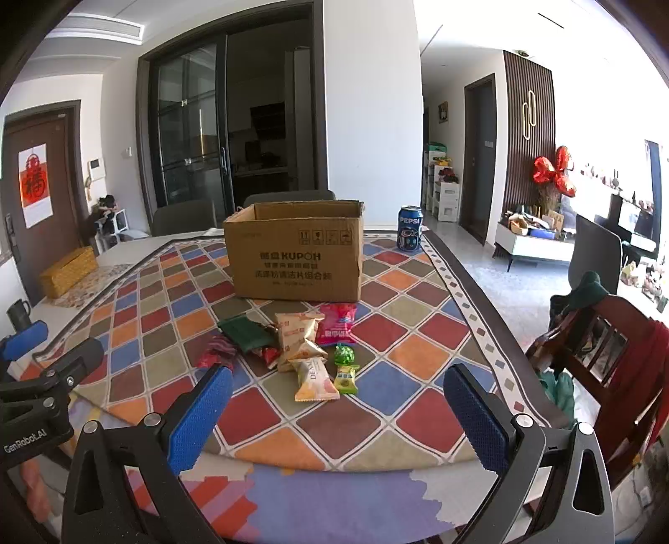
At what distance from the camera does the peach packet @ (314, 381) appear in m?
0.272 meters.

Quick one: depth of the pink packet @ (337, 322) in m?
0.358 meters, roughly.

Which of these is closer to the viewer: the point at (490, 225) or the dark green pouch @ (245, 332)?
The dark green pouch @ (245, 332) sits closer.

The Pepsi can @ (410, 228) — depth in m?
Approximately 0.610 meters.

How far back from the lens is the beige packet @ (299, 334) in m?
Estimated at 0.314 meters.

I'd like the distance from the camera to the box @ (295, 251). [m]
That's 0.402 meters.

